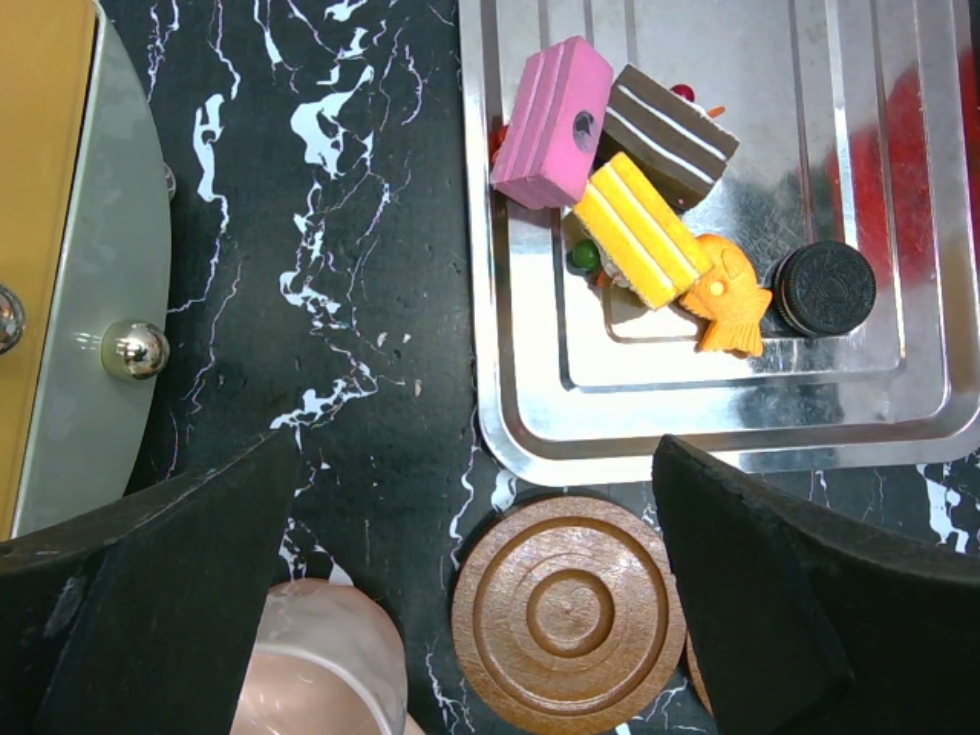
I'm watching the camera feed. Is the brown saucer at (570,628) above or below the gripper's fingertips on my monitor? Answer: In the image, the brown saucer at (570,628) is below the gripper's fingertips.
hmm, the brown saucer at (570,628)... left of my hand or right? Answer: Right.
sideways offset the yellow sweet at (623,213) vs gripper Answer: I'd say 6.3cm right.
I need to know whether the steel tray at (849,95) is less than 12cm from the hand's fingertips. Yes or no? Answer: no
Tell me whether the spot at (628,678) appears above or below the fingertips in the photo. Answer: The spot at (628,678) appears below the fingertips in the photo.
